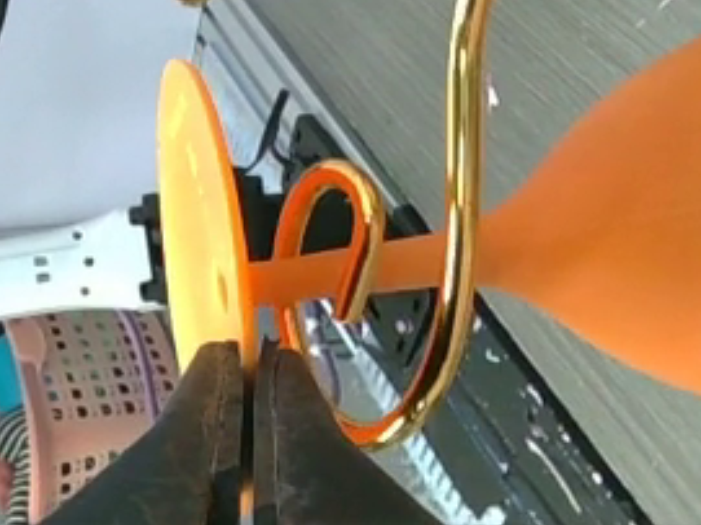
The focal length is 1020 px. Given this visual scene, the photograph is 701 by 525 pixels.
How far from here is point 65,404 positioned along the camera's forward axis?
0.926m

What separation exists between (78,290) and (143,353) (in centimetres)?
40.6

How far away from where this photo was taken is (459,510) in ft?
2.044

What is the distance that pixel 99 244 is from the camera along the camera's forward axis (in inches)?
23.77

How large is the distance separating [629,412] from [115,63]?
582 mm

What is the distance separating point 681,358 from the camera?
18.0 cm

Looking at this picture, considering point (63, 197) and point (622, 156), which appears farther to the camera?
point (63, 197)

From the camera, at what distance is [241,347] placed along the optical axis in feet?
0.445

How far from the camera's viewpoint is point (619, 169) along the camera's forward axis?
0.576 ft

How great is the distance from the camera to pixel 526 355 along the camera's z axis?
0.561 meters

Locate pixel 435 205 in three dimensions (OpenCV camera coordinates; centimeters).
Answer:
(5.0, -3.4, 61.3)

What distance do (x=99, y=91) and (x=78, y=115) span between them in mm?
29

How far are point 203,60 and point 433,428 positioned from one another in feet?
1.411

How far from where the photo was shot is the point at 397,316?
65.7 cm

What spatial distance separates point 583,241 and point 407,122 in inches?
18.35

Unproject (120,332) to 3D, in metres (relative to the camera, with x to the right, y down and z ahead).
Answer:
(-0.232, 0.070, 1.009)

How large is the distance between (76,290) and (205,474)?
535 mm

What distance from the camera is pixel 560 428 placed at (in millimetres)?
538

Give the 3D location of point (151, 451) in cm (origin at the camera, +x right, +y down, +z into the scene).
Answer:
(-1.9, 1.8, 9.8)
